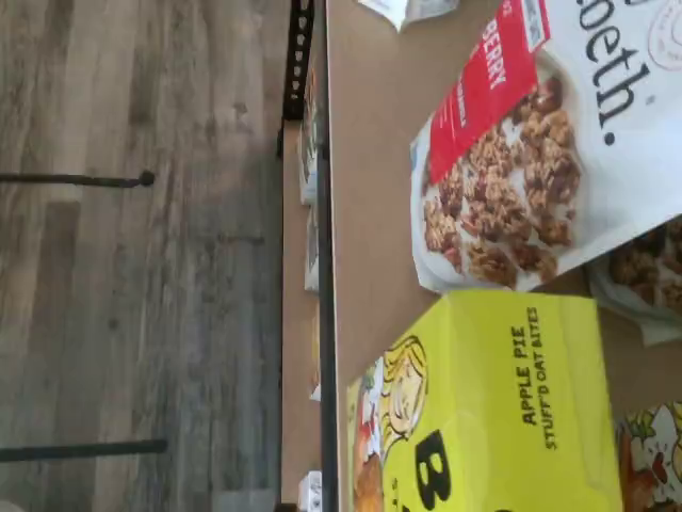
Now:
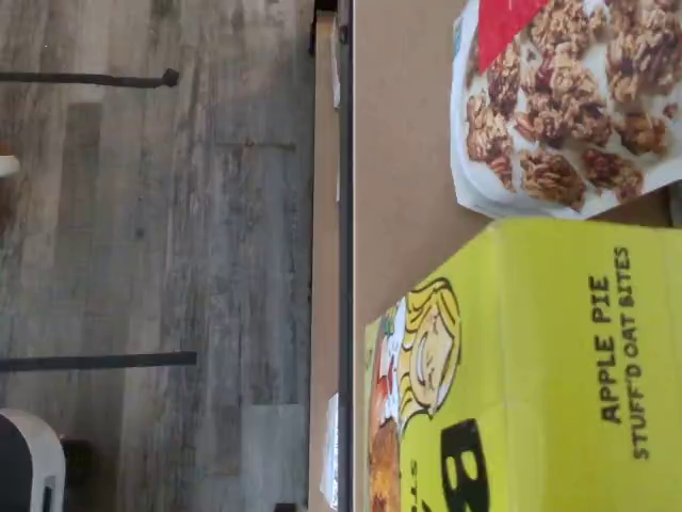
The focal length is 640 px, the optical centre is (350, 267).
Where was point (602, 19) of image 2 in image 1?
[519, 151]
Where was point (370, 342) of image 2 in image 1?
[352, 400]
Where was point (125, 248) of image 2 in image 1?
[98, 338]
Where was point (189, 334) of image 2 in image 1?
[160, 422]
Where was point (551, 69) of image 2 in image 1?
[485, 184]
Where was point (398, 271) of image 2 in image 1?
[372, 342]
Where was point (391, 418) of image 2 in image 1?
[374, 453]
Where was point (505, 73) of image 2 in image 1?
[452, 185]
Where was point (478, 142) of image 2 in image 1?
[434, 236]
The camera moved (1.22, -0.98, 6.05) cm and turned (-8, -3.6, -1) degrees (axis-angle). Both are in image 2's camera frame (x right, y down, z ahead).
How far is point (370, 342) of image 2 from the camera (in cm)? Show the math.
Same point in image 1: (352, 400)
Lens distortion: small
With the camera's turn undone = (352, 400) rotated by (8, 3.6, 1) degrees = (390, 309)
Parallax in y = 309 - 342 = -33 px
Pixels from centre = 309 - 267 = 42 px
Depth = (focal length * move down - pixels from centre * move ahead) / parallax = (640 * (-0.98) - 42 * 6.05) / (-33) = (-627.2 - 254.1) / (-33) = -881.3 / (-33) = 26.7 cm
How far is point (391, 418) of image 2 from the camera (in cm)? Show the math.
Same point in image 1: (374, 453)
Lens distortion: small
With the camera's turn undone = (374, 453) rotated by (8, 3.6, 1) degrees = (411, 361)
Parallax in y = 361 - 418 = -57 px
Pixels from centre = 361 - 267 = 94 px
Depth = (focal length * move down - pixels from centre * move ahead) / parallax = (640 * (-0.98) - 94 * 6.05) / (-57) = (-627.2 - 568.7) / (-57) = -1195.9 / (-57) = 21.0 cm
